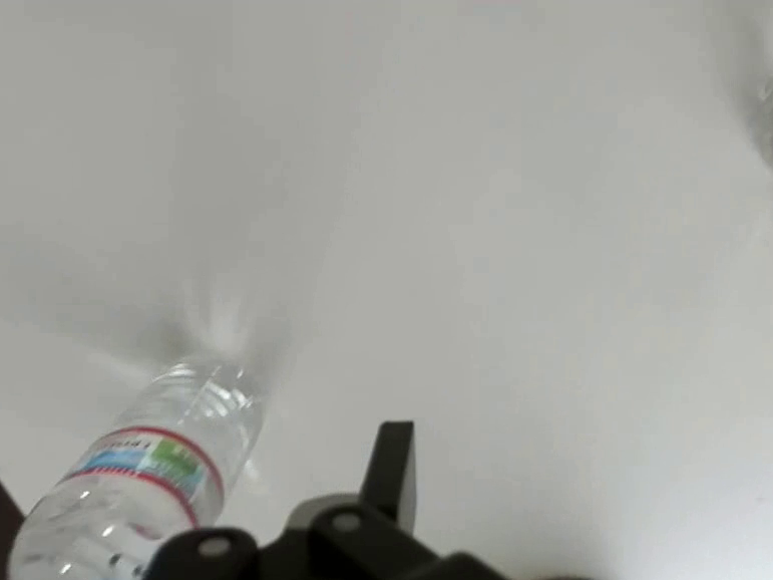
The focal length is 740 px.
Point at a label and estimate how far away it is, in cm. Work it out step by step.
Location: (149, 455)
Edges: (90, 448), (223, 493)
Span in the image = √((223 − 90)² + (493 − 448)²) = 140 px
Physical span ≈ 5.6 cm
Depth = focal length × physical span ÷ span in the image = 740 × 5.6 ÷ 140 = 29.6 cm
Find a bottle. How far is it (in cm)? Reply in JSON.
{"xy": [140, 493], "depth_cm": 28.1}
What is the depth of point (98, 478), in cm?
28.2
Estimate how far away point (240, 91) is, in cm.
36.1
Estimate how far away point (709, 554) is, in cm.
48.3
